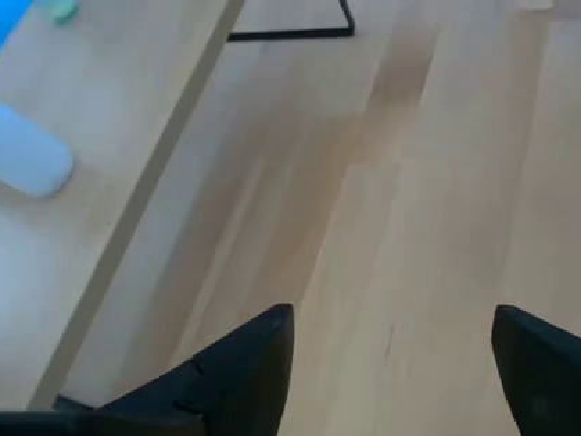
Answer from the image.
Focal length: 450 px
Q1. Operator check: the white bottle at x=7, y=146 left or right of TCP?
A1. left

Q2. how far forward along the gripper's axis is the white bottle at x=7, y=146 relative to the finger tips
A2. 13.0 cm

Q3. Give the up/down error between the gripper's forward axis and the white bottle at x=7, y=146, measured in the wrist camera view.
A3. up 3.0 cm

